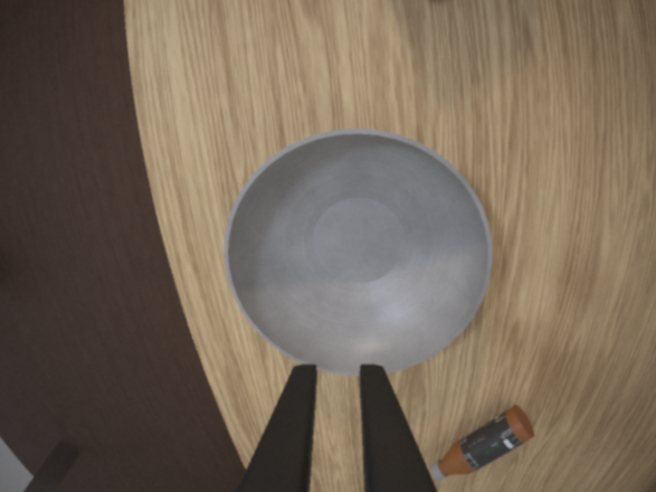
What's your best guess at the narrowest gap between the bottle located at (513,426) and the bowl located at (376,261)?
19 cm.

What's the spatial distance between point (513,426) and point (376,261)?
28 cm.

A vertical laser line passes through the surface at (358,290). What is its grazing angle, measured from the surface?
64 deg.

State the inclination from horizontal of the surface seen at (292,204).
31 deg.

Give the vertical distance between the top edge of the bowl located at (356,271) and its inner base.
6 cm.

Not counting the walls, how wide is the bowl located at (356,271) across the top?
21 cm.

